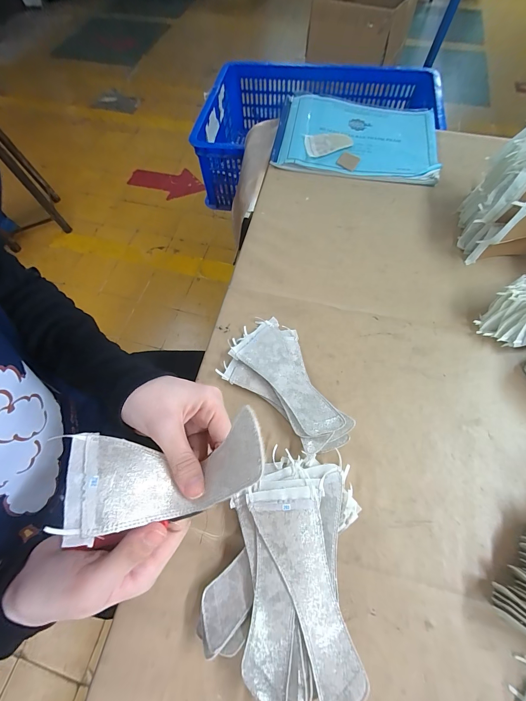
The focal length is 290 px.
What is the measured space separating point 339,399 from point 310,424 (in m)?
0.059

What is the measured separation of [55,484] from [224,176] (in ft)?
2.491

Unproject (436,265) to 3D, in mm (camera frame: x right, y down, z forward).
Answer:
(256, -125, 434)

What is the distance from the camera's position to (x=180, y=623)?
0.268 meters

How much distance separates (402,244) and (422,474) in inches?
12.72

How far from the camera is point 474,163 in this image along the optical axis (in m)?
0.498

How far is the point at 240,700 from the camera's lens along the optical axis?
0.247 m

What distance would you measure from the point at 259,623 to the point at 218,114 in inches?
41.07

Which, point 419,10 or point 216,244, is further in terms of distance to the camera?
point 419,10

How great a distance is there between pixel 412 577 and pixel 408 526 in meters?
0.043

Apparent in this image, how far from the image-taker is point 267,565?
259mm

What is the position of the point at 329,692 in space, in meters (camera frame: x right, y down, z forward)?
(0.050, 0.261, 0.224)

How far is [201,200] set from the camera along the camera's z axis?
142.5cm

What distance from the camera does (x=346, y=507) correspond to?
0.282 meters

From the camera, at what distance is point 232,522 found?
0.301 metres

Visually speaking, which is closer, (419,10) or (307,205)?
(307,205)

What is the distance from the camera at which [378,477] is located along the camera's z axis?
1.038 feet

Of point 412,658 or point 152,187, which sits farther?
point 152,187

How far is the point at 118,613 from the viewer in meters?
0.271

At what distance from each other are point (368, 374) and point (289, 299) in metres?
0.147

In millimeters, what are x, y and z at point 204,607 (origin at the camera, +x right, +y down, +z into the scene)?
(-51, 226, 258)

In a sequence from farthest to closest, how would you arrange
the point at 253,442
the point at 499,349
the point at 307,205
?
1. the point at 307,205
2. the point at 499,349
3. the point at 253,442

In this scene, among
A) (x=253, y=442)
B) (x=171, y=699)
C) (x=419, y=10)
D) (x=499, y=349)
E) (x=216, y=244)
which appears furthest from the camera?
(x=419, y=10)
